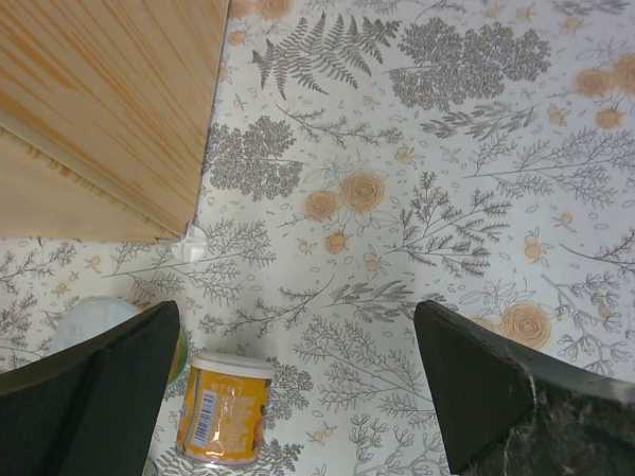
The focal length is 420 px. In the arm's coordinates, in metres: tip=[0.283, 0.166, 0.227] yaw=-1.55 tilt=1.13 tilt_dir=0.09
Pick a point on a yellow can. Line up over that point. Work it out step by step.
Yellow can: at (228, 386)
Going straight down, the gripper lands at: (333, 344)
Error right in the picture ≈ -0.072 m
Error up in the picture ≈ -0.034 m
Picture right, in the arm's axes = (cos(yaw), sin(yaw)) = (cos(-1.55), sin(-1.55)) = (0.021, -1.000)
Picture up, in the arm's axes = (-sin(yaw), cos(yaw)) = (1.000, 0.021)
Move = error right · picture right + error up · picture up = -0.072 · (0.021, -1.000) + (-0.034) · (1.000, 0.021) = (-0.036, 0.071) m
Goal = tip + move = (0.283, 0.166) + (-0.036, 0.071) = (0.247, 0.237) m
Length of the move = √((-0.036)² + 0.071²) = 0.080 m
Lined up to begin with (within 0.02 m)? 0.080 ≥ 0.02, so no
